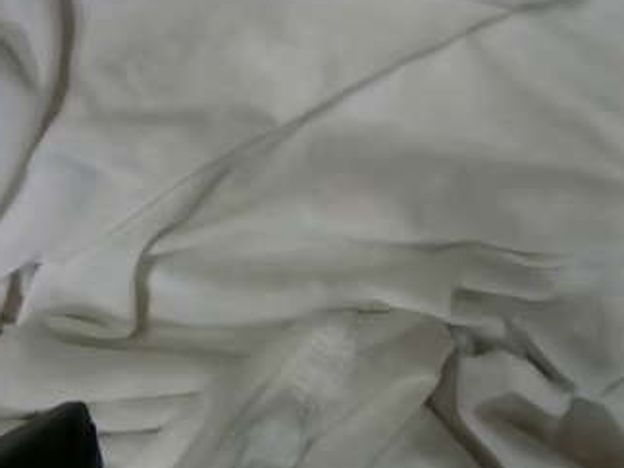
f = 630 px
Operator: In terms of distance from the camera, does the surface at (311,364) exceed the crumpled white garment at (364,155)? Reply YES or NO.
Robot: NO.
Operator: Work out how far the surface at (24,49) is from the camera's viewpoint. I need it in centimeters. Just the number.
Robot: 16.5
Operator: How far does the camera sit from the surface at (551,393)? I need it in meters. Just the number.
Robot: 0.188
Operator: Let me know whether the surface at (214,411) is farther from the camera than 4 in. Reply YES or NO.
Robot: YES.
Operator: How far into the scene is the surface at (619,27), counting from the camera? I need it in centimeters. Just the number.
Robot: 18.2
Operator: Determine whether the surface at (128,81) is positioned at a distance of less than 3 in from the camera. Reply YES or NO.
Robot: NO.
